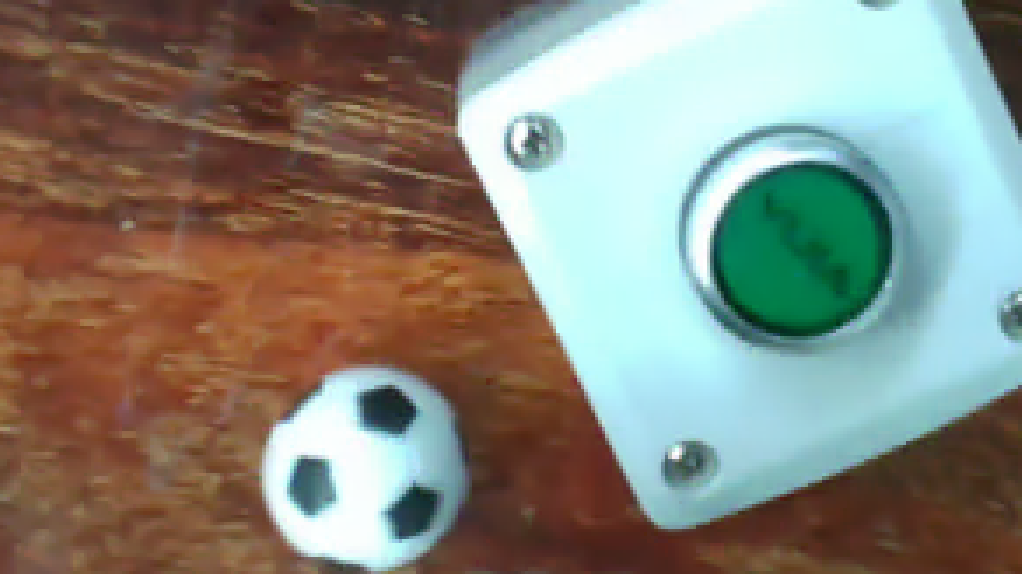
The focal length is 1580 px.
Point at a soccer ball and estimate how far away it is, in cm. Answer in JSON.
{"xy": [362, 456], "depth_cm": 28.1}
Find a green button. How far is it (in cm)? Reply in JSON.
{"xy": [803, 232], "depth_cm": 20.7}
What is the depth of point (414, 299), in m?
0.30
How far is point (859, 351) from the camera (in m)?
0.22
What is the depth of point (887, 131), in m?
0.22
